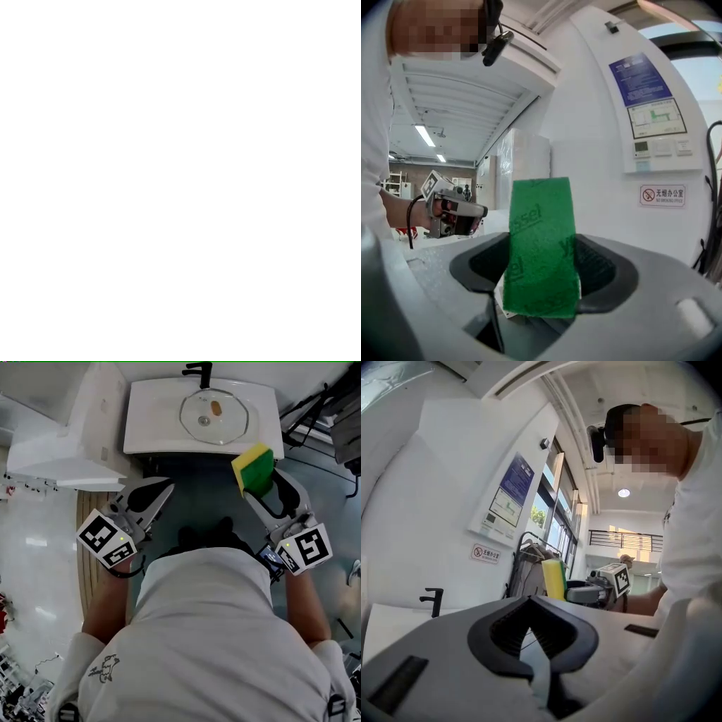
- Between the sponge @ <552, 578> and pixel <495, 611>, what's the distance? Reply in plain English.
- The distance from the sponge @ <552, 578> to pixel <495, 611> is 15.9 cm.
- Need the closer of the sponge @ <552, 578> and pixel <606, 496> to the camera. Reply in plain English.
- Checking the sponge @ <552, 578> against pixel <606, 496>, the one with less depth is the sponge @ <552, 578>.
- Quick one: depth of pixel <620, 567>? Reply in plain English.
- Along the camera's viewing axis, pixel <620, 567> is 24.9 cm out.
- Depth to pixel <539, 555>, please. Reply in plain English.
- By my estimate, pixel <539, 555> is 103.6 cm from the camera.
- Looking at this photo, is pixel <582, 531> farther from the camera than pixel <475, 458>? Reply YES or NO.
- YES
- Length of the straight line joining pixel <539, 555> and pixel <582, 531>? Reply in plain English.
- Measured point to point, pixel <539, 555> and pixel <582, 531> are 407.5 cm apart.
